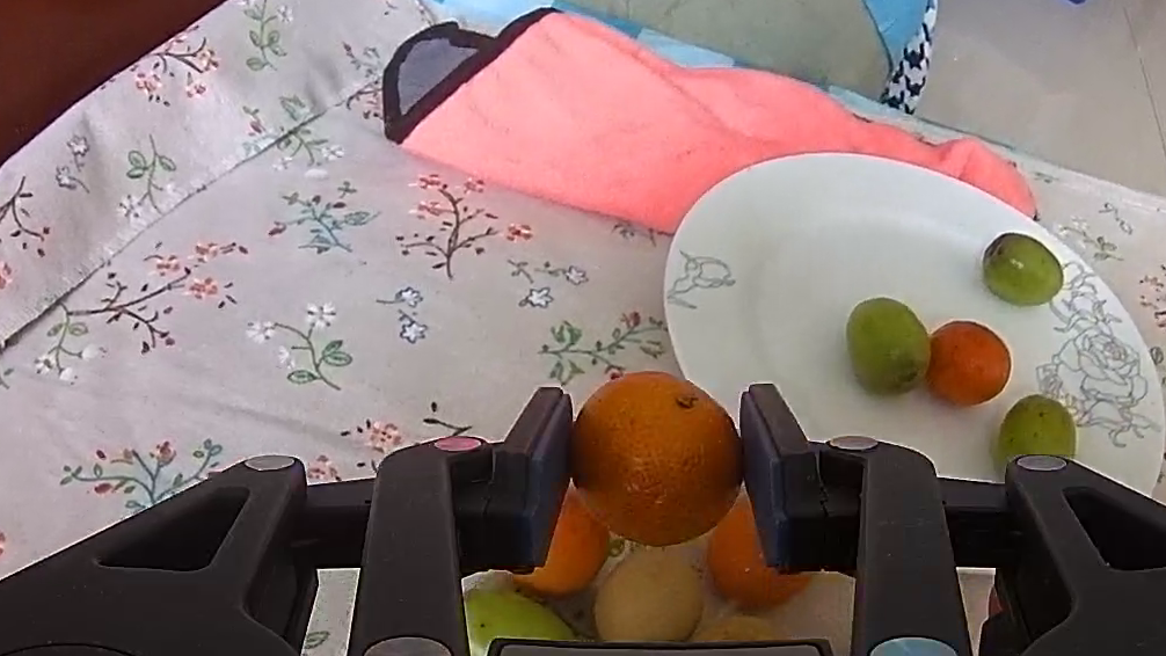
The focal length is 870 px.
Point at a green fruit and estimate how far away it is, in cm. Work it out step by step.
Location: (890, 347)
Edge pixels: (880, 296), (897, 392)
Size in the image = sqrt((897 - 880)**2 + (392 - 296)**2) = 97 px
Actual size ~ 3.4 cm
Distance from the camera = focal length * actual size / size in the image = 870 * 3.4 / 97 = 30.5 cm
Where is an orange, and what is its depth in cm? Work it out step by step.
Location: (651, 446)
Edge pixels: (656, 372), (656, 545)
Size in the image = 545 - 372 = 173 px
Actual size ~ 2.9 cm
Distance from the camera = focal length * actual size / size in the image = 870 * 2.9 / 173 = 14.6 cm
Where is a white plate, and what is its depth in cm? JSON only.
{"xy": [774, 257], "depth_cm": 33.2}
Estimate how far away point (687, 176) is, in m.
0.348
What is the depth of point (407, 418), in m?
0.251
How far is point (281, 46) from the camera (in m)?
0.367
